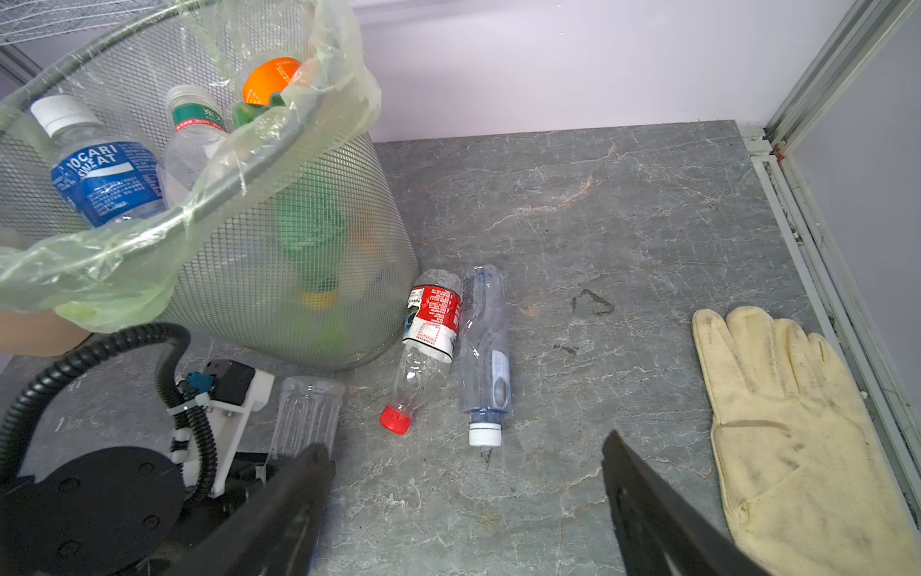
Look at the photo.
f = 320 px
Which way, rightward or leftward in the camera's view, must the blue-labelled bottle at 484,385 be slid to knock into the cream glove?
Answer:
rightward
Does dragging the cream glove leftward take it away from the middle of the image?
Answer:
no
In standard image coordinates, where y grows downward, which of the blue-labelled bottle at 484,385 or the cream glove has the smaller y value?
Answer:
the blue-labelled bottle
